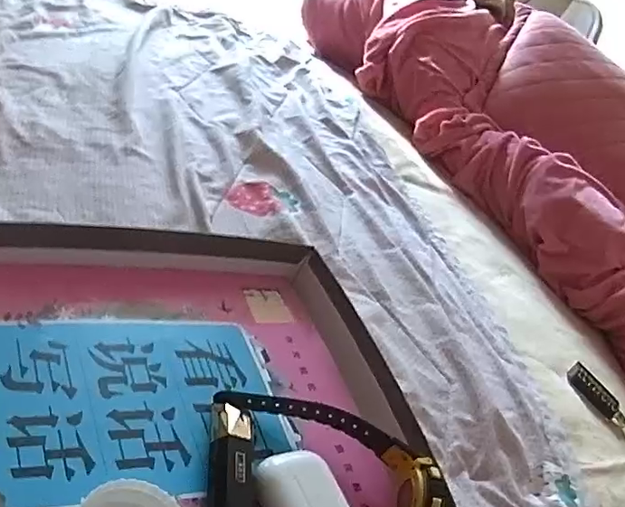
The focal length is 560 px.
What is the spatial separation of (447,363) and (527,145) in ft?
1.70

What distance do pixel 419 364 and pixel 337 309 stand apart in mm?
95

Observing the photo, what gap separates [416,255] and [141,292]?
13.05 inches

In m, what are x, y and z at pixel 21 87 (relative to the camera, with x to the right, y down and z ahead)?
(-0.271, -0.181, 0.490)

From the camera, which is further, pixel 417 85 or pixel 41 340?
pixel 417 85

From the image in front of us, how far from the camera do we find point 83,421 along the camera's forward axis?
0.24 metres

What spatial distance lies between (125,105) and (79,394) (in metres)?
0.36

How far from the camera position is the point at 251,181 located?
0.54m

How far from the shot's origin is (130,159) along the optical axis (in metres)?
0.46

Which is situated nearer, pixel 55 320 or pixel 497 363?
pixel 55 320

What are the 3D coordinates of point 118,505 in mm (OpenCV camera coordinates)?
(-79, 105, 205)

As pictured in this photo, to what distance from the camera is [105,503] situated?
203 mm

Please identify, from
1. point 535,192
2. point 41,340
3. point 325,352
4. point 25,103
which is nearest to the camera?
point 41,340

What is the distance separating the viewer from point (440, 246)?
0.65 m

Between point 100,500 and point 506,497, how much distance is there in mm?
303

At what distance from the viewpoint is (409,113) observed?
968 millimetres

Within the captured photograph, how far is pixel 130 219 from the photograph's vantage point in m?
0.40

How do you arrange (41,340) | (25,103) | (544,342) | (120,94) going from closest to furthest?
1. (41,340)
2. (25,103)
3. (120,94)
4. (544,342)

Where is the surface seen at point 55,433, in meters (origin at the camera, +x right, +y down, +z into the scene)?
(-0.120, 0.083, 0.232)

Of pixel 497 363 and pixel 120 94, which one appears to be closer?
pixel 497 363

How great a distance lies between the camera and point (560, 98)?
0.93 m

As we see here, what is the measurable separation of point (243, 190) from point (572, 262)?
0.51 metres

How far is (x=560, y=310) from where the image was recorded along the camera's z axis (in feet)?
2.42
